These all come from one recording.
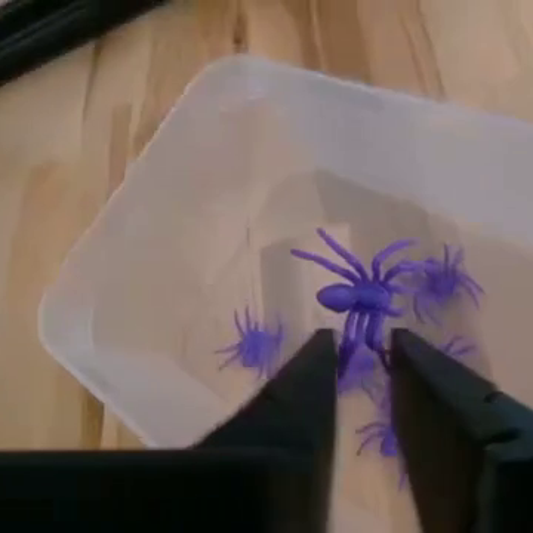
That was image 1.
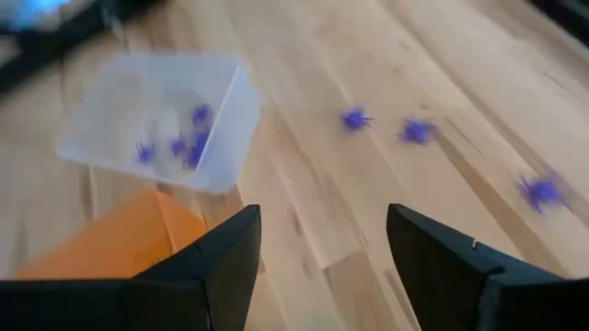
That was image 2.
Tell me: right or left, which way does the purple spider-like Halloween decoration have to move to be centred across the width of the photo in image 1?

left

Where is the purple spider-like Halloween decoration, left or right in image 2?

left

